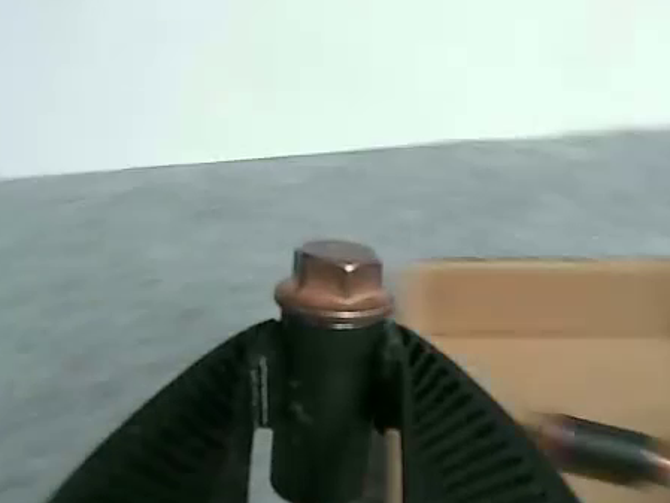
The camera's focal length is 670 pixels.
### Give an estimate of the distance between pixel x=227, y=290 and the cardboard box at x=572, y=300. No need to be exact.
168mm.

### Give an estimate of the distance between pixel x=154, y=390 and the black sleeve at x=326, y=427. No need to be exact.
187mm.

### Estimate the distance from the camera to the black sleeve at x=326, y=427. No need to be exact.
123mm.

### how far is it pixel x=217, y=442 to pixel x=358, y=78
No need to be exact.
382mm.

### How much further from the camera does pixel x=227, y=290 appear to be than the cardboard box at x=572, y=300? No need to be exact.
52mm.

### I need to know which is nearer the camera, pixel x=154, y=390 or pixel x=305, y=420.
Pixel x=305, y=420.

